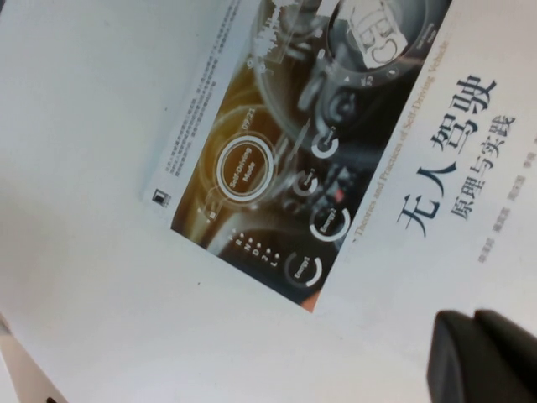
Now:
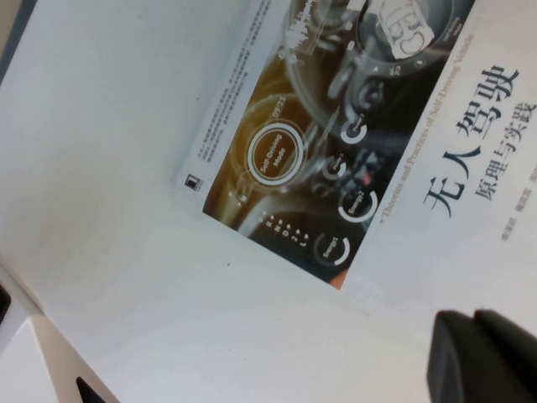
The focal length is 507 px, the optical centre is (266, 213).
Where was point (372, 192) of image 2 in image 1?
[344, 210]
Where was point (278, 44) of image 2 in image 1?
[247, 51]
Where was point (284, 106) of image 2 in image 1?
[253, 117]
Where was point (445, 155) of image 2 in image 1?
[419, 171]
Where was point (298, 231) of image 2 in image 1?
[268, 250]
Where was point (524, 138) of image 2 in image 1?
[502, 154]
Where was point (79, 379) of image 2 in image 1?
[49, 399]
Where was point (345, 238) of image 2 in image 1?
[317, 258]
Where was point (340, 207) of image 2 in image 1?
[311, 225]
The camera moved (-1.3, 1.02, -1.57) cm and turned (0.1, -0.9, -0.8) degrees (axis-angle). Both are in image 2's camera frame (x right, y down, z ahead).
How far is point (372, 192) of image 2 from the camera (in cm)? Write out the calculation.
In image 1: (344, 210)
Lens distortion: small
Corrected for the turn = (344, 210) rotated by (-0.1, 0.9, 0.8) degrees = (352, 212)
Disparity in x = 352 − 372 = -20 px
Pixels from centre = 352 − 266 = 86 px
Depth = (focal length × move right − pixels from centre × move ahead) / disparity = (507 × (-1.3) − 86 × (-1.57)) / (-20) = (-659.1 − (-135.02)) / (-20) = -524.08 / (-20) = 26.2 cm
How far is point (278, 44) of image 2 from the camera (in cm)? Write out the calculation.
In image 1: (247, 51)
Lens distortion: small
Corrected for the turn = (247, 51) rotated by (-0.1, 0.9, 0.8) degrees = (257, 52)
Disparity in x = 257 − 278 = -21 px
Pixels from centre = 257 − 266 = -9 px
Depth = (focal length × move right − pixels from centre × move ahead) / disparity = (507 × (-1.3) − (-9) × (-1.57)) / (-21) = (-659.1 − 14.13) / (-21) = -673.23 / (-21) = 32.1 cm
